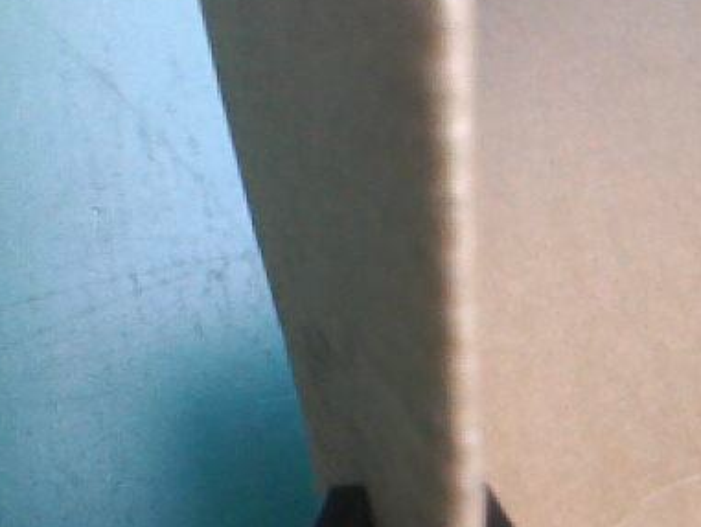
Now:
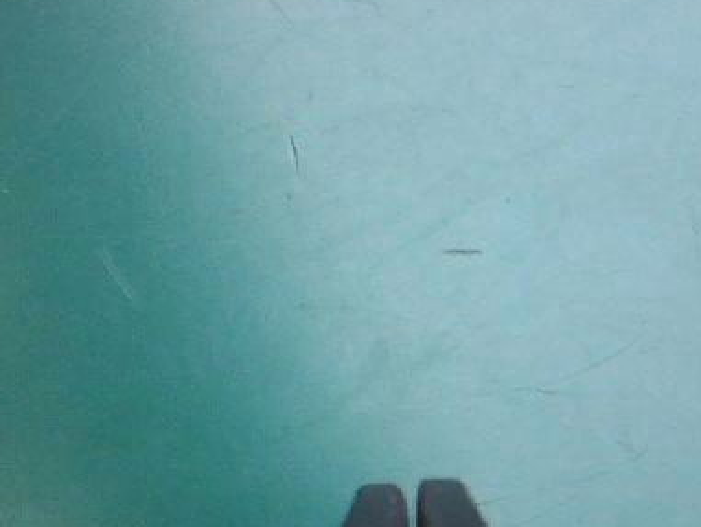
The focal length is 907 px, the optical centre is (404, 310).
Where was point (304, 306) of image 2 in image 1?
out of view
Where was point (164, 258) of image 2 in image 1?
out of view
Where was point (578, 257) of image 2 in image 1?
out of view
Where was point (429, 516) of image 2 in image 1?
on the gripper
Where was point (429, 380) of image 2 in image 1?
out of view
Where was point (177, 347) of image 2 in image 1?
out of view
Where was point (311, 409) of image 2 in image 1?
out of view
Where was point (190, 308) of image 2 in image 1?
out of view
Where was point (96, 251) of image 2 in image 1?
out of view
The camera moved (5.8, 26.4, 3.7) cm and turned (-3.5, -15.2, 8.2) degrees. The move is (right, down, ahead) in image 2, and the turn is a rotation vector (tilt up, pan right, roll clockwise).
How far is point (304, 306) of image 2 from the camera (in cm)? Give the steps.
In image 1: out of view, so can't triangulate
Depth ≈ 22.8 cm
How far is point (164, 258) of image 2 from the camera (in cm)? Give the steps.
In image 1: out of view, so can't triangulate
Depth ≈ 23.0 cm
